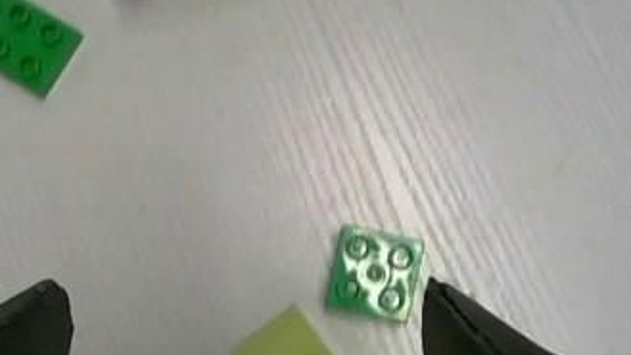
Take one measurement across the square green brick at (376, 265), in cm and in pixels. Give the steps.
Actual size ≈ 3.1 cm
Opposite edges: (366, 313), (384, 232)
Apparent size = √((384 - 366)² + (313 - 232)²) = 83 px
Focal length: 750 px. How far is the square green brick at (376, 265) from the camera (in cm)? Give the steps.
Distance from the camera = focal length · actual size / apparent size = 750 · 3.1 / 83 = 28.0 cm
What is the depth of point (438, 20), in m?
0.311
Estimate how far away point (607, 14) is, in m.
0.307
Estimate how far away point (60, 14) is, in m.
0.323
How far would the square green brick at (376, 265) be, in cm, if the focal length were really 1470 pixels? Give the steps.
Distance from the camera = focal length · actual size / apparent size = 1470 · 3.1 / 83 = 54.9 cm
